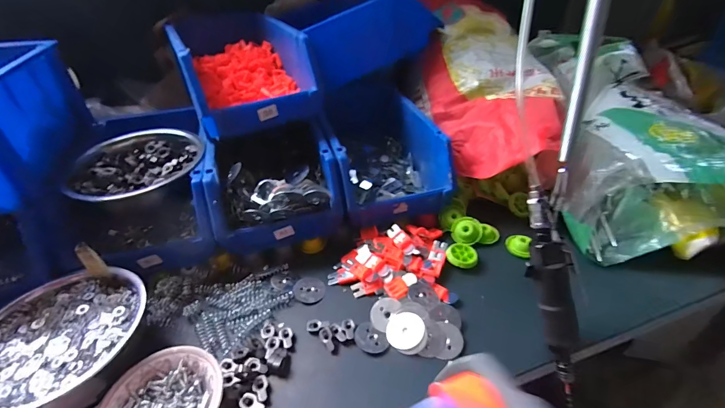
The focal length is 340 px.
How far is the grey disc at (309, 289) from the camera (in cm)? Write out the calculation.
Edge pixels: (292, 290), (325, 290)
True span: about 5.1 cm
Span in pixels = 325 - 292 = 33 px
Depth = focal length * true span / span in pixels = 340 * 5.1 / 33 = 52.5 cm
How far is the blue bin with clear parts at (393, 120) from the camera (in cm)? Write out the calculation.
Edge pixels: (360, 80), (401, 219)
True span: about 28.6 cm
Span in pixels = sqrt((401 - 360)^2 + (219 - 80)^2) = 145 px
Depth = focal length * true span / span in pixels = 340 * 28.6 / 145 = 67.1 cm
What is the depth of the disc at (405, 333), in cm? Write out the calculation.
Edge pixels: (408, 311), (409, 354)
True span: about 5.7 cm
Span in pixels = sqrt((409 - 408)^2 + (354 - 311)^2) = 43 px
Depth = focal length * true span / span in pixels = 340 * 5.7 / 43 = 45.1 cm
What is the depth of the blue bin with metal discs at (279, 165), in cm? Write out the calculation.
Edge pixels: (207, 203), (338, 175)
True span: about 24.2 cm
Span in pixels = sqrt((338 - 207)^2 + (203 - 175)^2) = 134 px
Depth = focal length * true span / span in pixels = 340 * 24.2 / 134 = 61.4 cm
